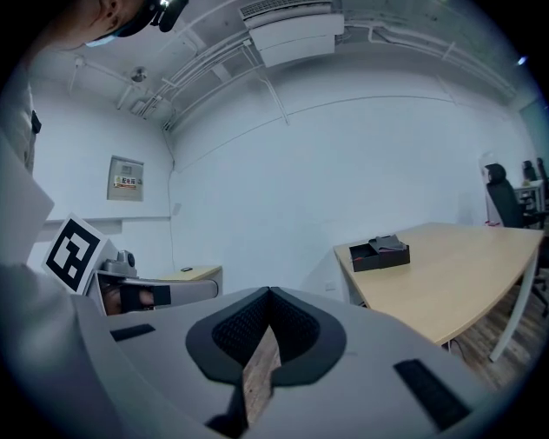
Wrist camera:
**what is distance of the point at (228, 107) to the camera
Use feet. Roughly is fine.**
4ft

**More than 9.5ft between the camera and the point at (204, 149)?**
no

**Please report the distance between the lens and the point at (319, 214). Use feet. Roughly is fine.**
4ft

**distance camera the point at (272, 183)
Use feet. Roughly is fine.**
4ft

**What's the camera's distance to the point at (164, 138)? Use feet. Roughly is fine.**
5ft

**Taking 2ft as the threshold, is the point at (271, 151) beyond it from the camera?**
yes

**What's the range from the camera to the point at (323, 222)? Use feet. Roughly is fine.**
4ft

